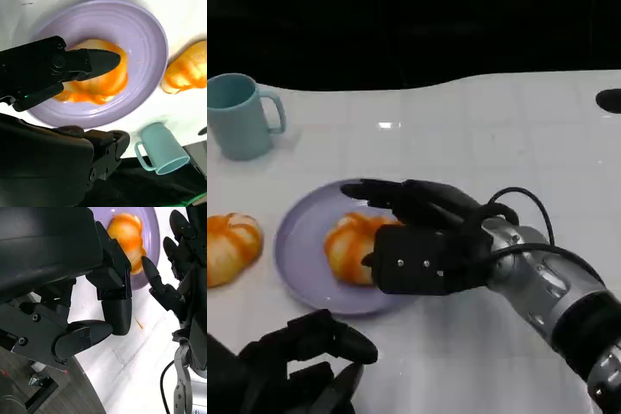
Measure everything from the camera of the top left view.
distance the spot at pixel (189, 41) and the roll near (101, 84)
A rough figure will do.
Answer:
Close to 16 centimetres.
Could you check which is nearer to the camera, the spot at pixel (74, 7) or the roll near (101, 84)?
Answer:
Pretty sure it's the spot at pixel (74, 7).
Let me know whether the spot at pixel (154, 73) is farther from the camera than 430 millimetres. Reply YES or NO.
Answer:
NO
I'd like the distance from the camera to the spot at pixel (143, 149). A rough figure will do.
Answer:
It's about 50 centimetres away.
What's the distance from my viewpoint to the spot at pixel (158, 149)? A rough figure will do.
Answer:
It's 36 centimetres away.
